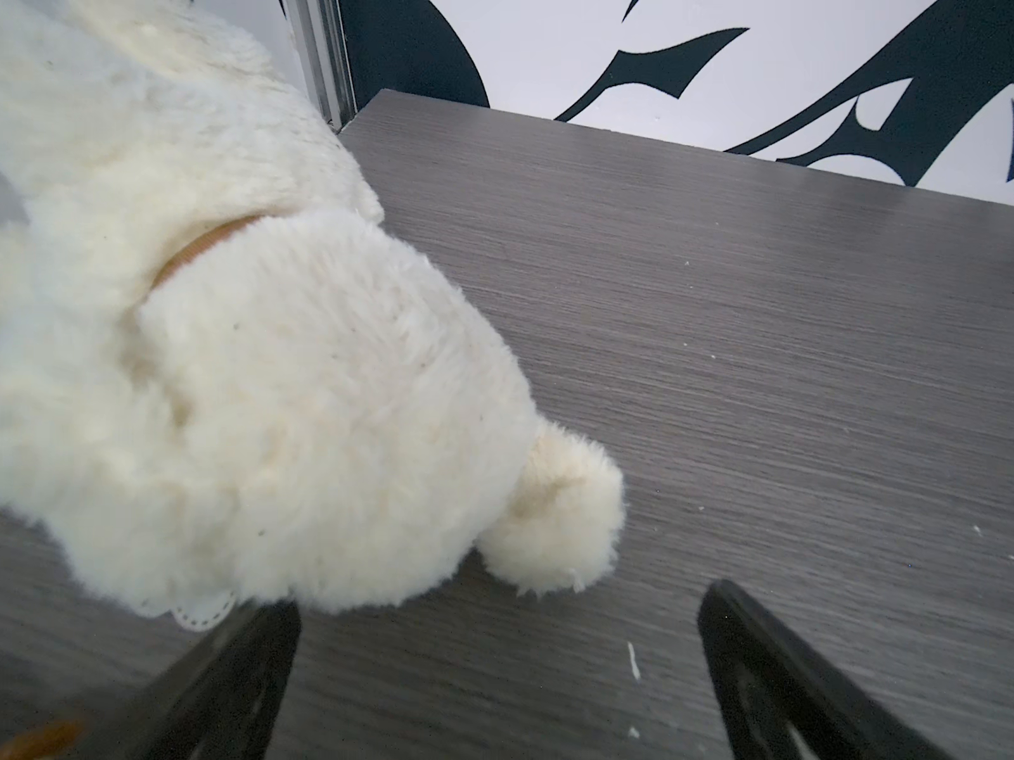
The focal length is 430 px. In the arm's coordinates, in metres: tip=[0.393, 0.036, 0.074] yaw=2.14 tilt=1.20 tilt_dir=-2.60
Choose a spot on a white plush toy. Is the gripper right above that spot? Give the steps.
White plush toy: at (228, 391)
Spot straight below the gripper: (475, 661)
Error right in the picture ≈ -0.054 m
Error up in the picture ≈ 0.026 m
Picture right, in the arm's axes = (cos(yaw), sin(yaw)) = (cos(2.14), sin(2.14)) = (-0.539, 0.842)
Picture up, in the arm's axes = (-sin(yaw), cos(yaw)) = (-0.842, -0.539)
Move = error right * picture right + error up * picture up = -0.054 * (-0.539, 0.842) + 0.026 * (-0.842, -0.539) = (0.007, -0.059) m
Target = tip + move = (0.393, 0.036) + (0.007, -0.059) = (0.400, -0.023) m
Length of the move = sqrt(0.007^2 + (-0.059)^2) = 0.059 m
Lined up (within 0.02 m)? 0.059 >= 0.02, so no
